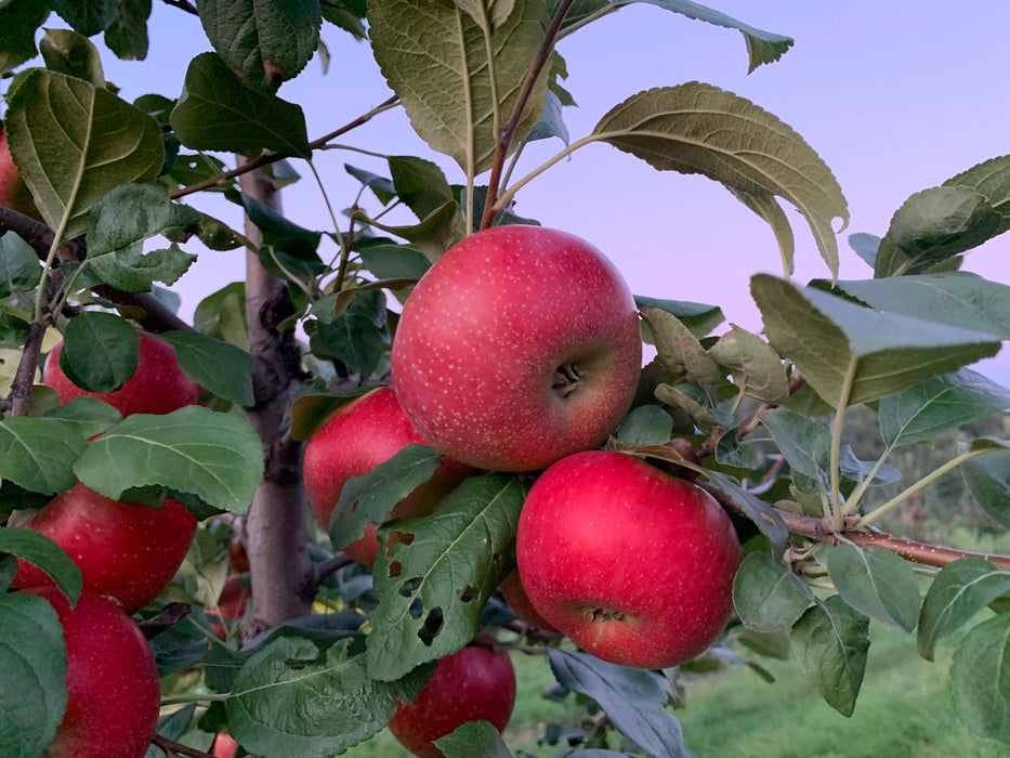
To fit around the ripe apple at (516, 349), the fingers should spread 7.7 centimeters.
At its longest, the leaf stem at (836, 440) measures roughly 5.0 centimeters.
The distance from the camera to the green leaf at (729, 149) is 37.8 centimeters.
